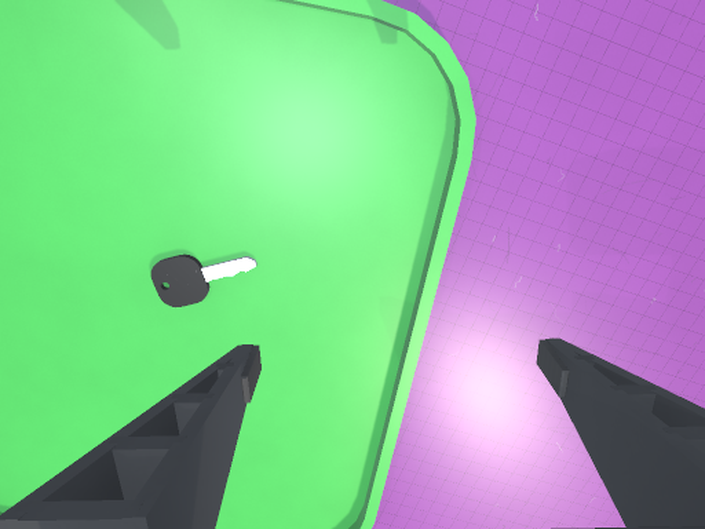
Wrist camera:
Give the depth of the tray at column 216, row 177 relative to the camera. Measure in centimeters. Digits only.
20.1
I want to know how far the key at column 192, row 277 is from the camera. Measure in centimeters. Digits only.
21.3
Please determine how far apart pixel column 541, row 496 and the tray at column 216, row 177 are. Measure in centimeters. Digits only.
24.4
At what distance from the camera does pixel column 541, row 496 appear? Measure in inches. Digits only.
10.5
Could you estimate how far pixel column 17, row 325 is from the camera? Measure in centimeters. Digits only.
22.6
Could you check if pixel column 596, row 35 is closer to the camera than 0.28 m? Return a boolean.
True
